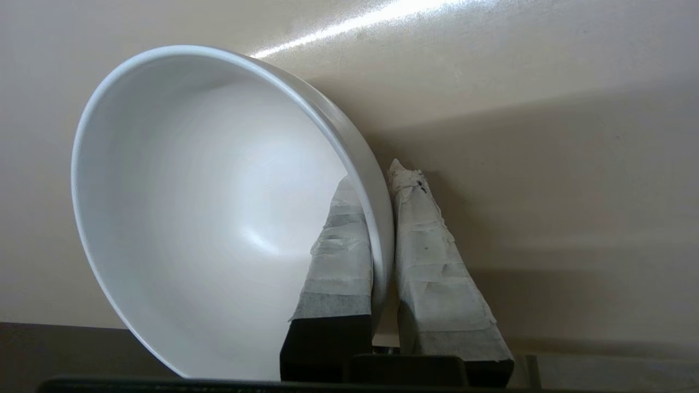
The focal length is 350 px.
the depth at the surface at (538, 45)? Give it in inches. Digits only.
Answer: 4.8
the depth at the surface at (671, 227)? Give it in inches. Digits only.
Answer: 5.2
the depth at the surface at (203, 334)? Give it in inches. Digits only.
Answer: 6.0
the depth at the surface at (314, 23)? Give it in inches. Digits only.
Answer: 5.8
the depth at the surface at (172, 149)? Give it in inches. Digits only.
Answer: 6.0
the depth at the surface at (355, 58)? Give it in inches. Digits only.
Answer: 5.8
Give the depth of the surface at (15, 246) relative to the camera. Give it in inches. Digits only.
Answer: 11.2
